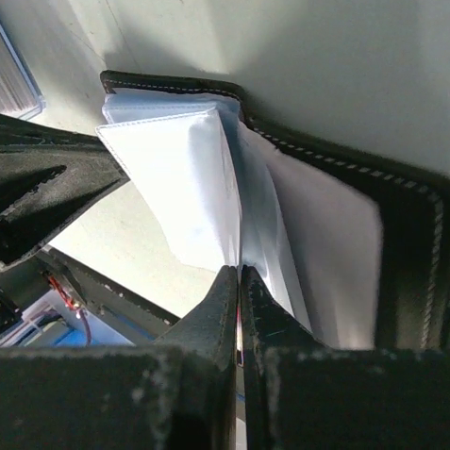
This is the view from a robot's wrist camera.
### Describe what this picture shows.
A dark gripper pinches the clear plastic sleeves of an open, dark wallet-like holder with pale stitching on a whitish surface, with another dark leathery piece on the left and some wires at the lower left.

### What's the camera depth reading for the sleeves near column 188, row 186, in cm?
16.5

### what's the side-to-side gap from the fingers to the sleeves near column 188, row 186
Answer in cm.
2.1 left

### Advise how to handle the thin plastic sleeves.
Pinch gently and avoid tearing them.

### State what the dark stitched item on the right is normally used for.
It is normally used to hold and protect cards or papers.

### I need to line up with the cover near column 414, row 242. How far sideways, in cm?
5.3 right

